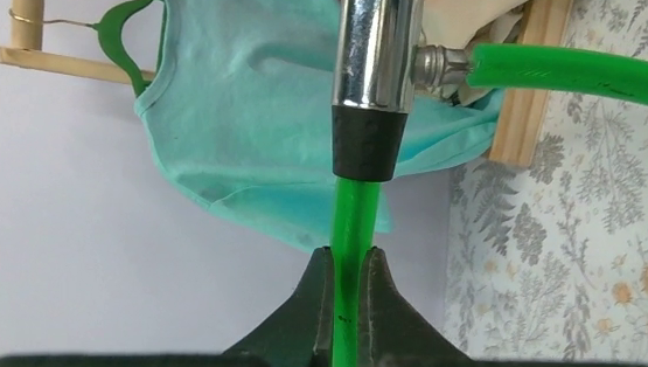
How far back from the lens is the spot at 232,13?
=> about 637 millimetres
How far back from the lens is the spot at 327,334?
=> about 86 millimetres
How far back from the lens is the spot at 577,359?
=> about 479 millimetres
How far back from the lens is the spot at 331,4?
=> about 701 millimetres
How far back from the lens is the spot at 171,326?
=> about 654 millimetres
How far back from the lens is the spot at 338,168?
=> about 136 millimetres
